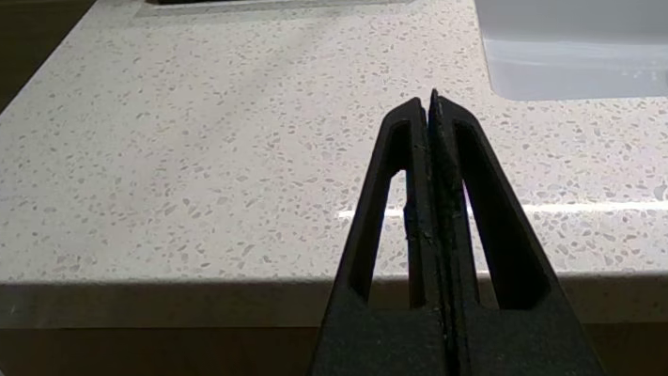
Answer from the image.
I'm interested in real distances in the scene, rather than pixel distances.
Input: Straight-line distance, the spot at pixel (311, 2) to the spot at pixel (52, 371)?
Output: ~314 mm
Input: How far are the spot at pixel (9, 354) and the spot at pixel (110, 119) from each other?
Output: Roughly 151 mm.
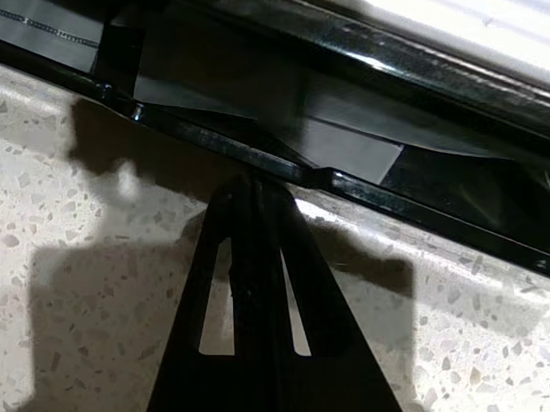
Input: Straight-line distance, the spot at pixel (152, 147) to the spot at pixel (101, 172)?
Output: ~17 mm
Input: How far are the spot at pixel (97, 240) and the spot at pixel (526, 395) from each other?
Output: Roughly 138 mm.
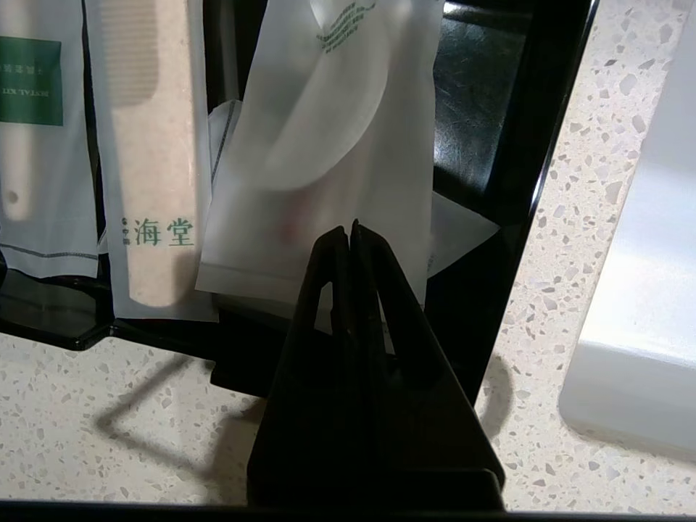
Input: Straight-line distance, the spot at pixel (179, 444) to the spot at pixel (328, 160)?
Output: ~143 mm
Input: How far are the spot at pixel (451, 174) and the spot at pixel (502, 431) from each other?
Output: Roughly 105 mm.
